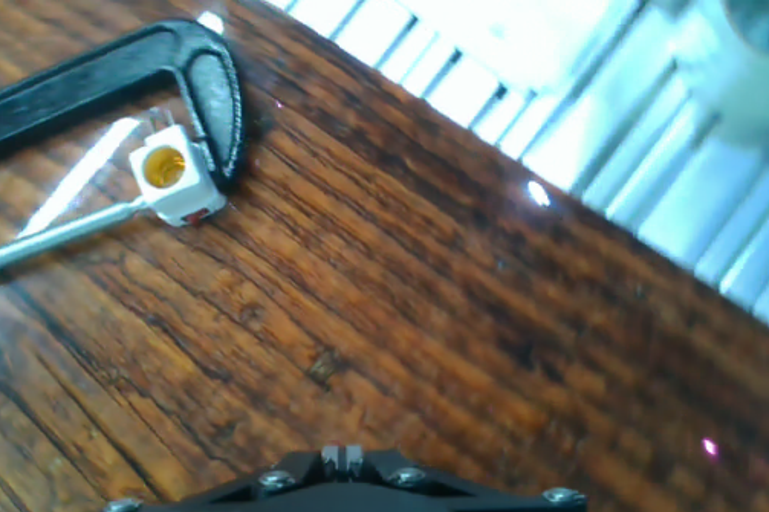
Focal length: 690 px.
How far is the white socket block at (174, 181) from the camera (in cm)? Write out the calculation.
Actual span ≈ 5.6 cm
Endpoints: (151, 137), (193, 215)
Apparent span = √((193 - 151)² + (215 - 137)²) = 89 px
Depth = focal length · actual span / apparent span = 690 · 5.6 / 89 = 43.4 cm
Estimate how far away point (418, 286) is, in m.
0.448
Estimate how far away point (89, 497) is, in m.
0.451
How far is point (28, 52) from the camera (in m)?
0.519
